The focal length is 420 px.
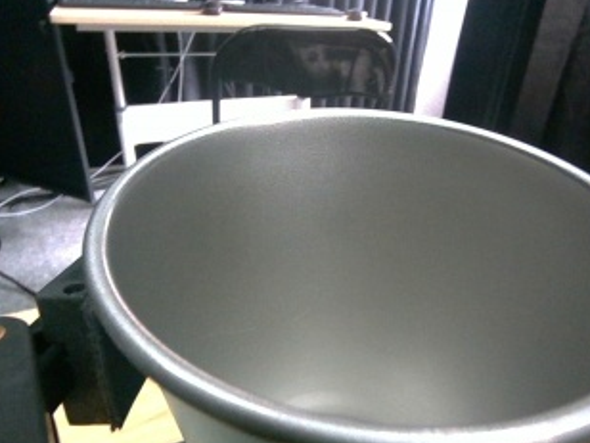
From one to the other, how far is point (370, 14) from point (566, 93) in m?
1.041

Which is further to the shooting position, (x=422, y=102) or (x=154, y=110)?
(x=422, y=102)

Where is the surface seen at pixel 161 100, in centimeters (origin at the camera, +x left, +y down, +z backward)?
(58.0, -52.8, -183.7)

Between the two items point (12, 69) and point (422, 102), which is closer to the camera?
point (12, 69)

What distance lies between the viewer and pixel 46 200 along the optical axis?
1.752 metres

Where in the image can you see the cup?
[385,277]

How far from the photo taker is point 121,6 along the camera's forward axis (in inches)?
50.40

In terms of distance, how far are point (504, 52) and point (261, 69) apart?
79.0 cm

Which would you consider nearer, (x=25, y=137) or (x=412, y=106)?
(x=25, y=137)

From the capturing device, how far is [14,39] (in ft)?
4.288

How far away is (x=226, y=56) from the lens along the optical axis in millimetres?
886

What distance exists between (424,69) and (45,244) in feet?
6.508

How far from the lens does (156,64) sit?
1.760 meters

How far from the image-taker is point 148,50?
170.3 cm

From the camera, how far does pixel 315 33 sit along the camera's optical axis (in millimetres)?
903

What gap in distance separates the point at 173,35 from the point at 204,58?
0.152 meters

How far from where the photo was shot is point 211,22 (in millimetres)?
1239

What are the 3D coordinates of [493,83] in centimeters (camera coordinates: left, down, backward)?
(-61.8, -43.0, -126.2)
